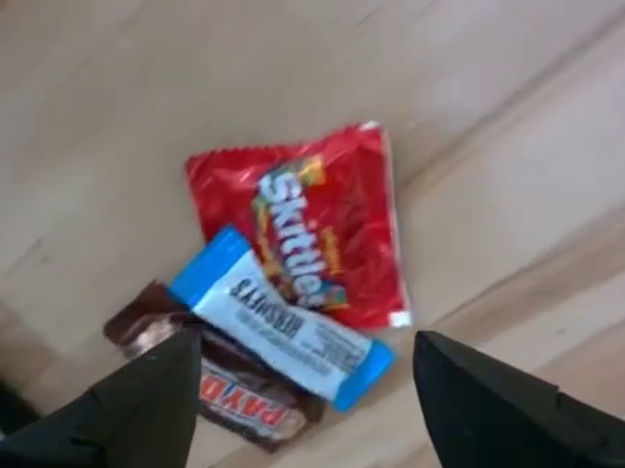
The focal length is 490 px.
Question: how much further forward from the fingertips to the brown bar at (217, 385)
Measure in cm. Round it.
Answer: Looks like 7 cm.

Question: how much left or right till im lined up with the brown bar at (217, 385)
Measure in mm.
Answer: 29 mm to the left to line up with the brown bar at (217, 385).

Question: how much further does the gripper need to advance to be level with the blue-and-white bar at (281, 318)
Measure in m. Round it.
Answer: Something like 0.07 m.

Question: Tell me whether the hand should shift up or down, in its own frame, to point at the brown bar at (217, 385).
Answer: To aim directly at the brown bar at (217, 385), the end effector must shift, in its own frame, down.

